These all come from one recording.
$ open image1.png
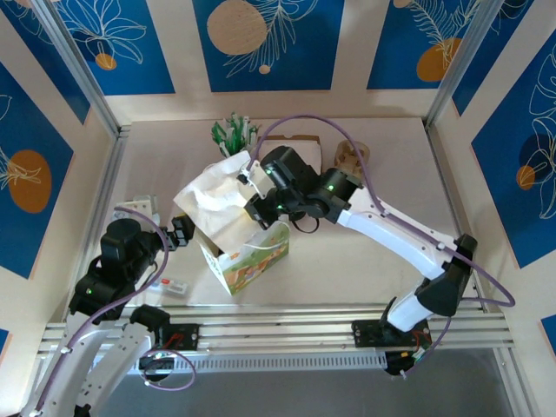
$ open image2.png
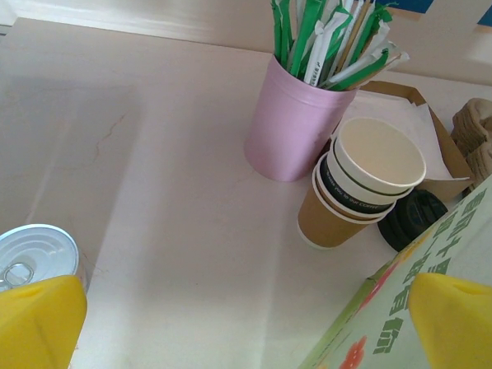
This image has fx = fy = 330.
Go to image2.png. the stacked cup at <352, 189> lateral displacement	9.8 cm to the right.
